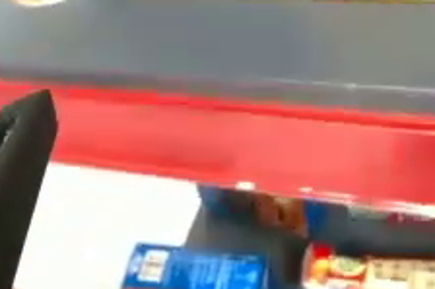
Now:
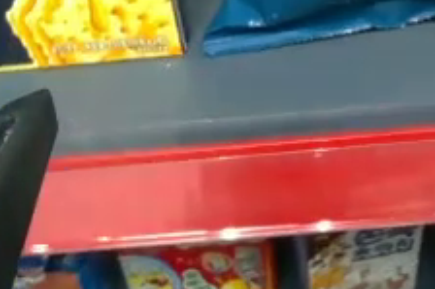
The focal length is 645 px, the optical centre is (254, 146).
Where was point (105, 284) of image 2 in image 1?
hidden
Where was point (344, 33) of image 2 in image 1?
out of view
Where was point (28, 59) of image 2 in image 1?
out of view
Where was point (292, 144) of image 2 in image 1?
out of view
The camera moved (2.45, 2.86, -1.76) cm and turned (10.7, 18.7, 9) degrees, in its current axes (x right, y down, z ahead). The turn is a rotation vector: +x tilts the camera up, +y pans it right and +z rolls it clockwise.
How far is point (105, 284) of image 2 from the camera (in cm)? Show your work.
In image 1: hidden, so can't triangulate
Depth by eye ~ 66.7 cm
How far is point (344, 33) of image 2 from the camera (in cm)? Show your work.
In image 1: out of view, so can't triangulate
Depth by eye ~ 29.2 cm
